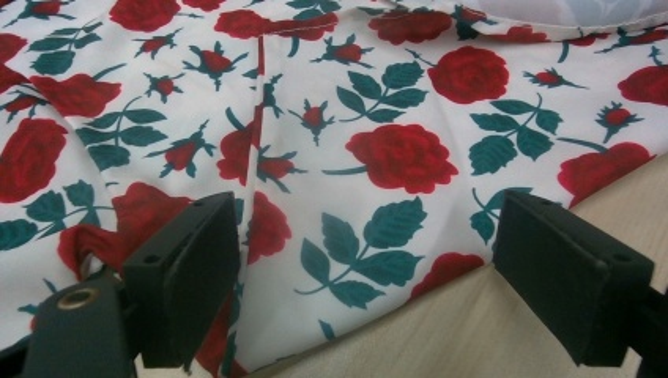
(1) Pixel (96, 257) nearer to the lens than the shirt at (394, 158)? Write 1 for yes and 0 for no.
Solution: 1
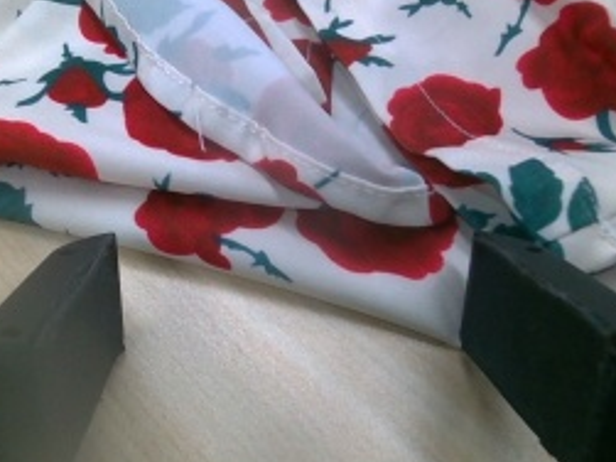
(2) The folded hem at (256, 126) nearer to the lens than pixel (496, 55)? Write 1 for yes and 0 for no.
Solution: 1
